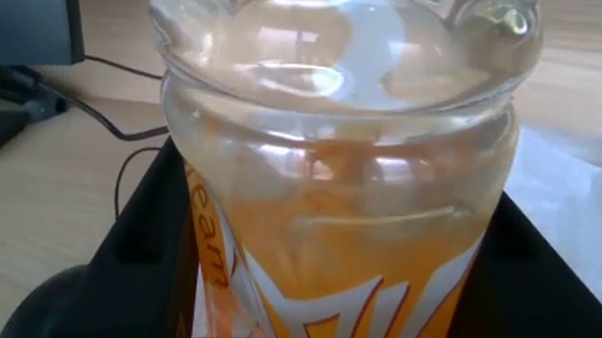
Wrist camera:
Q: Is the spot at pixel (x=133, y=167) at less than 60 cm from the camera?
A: Yes
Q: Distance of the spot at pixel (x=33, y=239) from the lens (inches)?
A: Around 12.8 in
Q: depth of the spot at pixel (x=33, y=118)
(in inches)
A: Around 18.6 in
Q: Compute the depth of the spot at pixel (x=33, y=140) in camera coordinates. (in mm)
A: Around 446 mm
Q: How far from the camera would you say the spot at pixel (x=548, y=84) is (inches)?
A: Around 15.4 in
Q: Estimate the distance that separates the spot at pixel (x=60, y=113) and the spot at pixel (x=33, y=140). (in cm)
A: Around 5.6 cm
